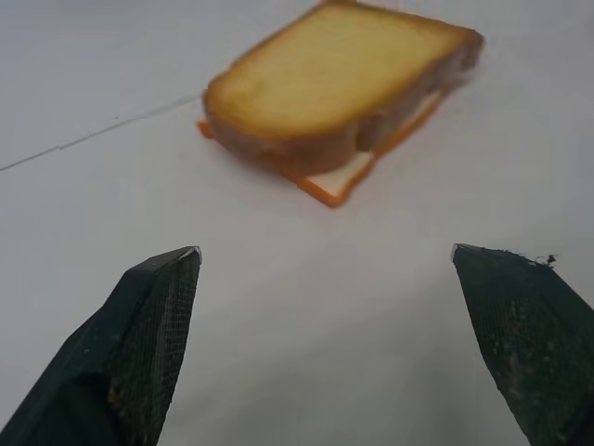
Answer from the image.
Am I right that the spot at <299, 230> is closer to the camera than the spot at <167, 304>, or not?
nope

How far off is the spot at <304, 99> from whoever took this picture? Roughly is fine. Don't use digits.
eighteen centimetres

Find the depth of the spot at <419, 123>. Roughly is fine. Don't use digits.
twenty centimetres

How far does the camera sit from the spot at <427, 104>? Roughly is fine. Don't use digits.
twenty centimetres

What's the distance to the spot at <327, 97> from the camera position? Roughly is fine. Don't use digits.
eighteen centimetres

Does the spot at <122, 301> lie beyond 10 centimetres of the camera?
nope

